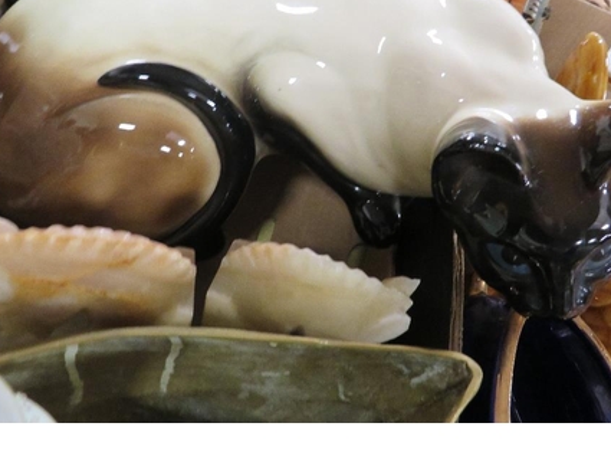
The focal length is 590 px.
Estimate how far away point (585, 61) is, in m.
0.493
